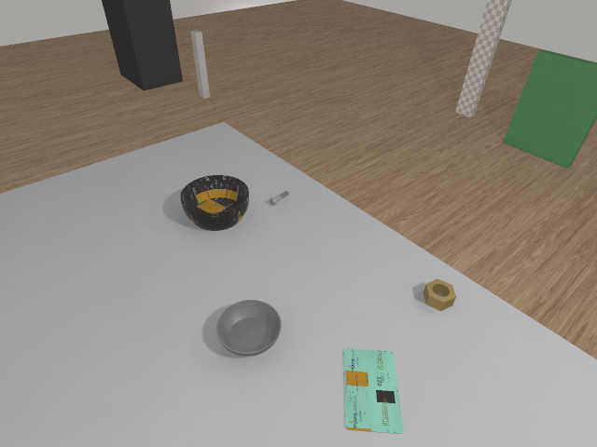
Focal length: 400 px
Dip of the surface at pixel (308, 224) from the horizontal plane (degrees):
0
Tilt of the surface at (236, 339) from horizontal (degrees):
0
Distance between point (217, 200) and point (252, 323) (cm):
24.4
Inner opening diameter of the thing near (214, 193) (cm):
9.3
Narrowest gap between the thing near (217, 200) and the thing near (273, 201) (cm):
3.7
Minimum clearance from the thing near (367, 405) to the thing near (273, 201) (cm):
26.8
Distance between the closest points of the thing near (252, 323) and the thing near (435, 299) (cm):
18.0
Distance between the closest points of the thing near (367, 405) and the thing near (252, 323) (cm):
7.2
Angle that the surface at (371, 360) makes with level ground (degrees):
0
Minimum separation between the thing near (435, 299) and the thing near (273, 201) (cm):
25.8
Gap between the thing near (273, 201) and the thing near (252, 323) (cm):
20.6
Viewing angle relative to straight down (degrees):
50
